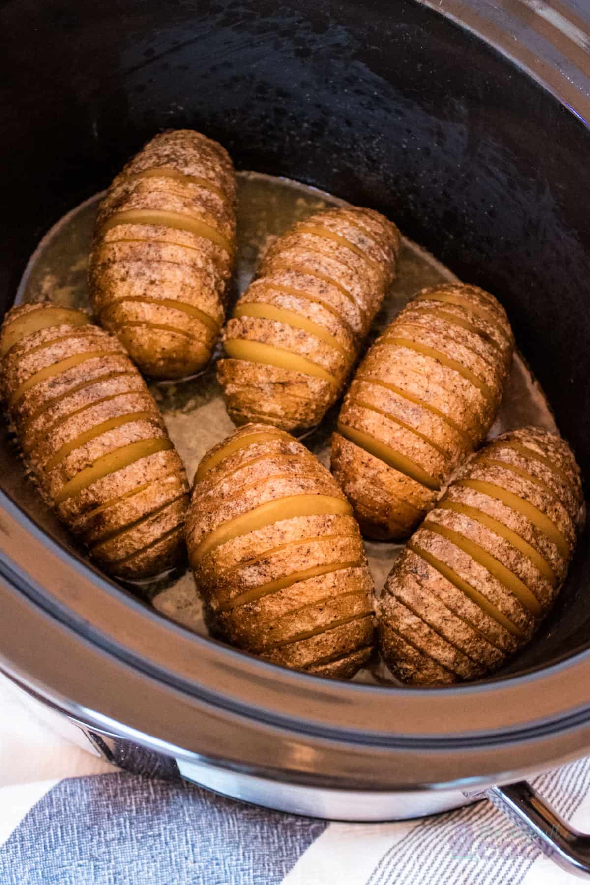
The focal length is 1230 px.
Looking at this picture, how long is the hasselback potato seen at 484,562? [cm]
~10.5 centimeters
Estimate the hasselback potato seen at 484,562's real width, not how big it looks in the image. [cm]
~5.6 centimeters
Where along the depth axis is the hasselback potato seen at 484,562, counting from the camera? [cm]
~44.7 centimeters
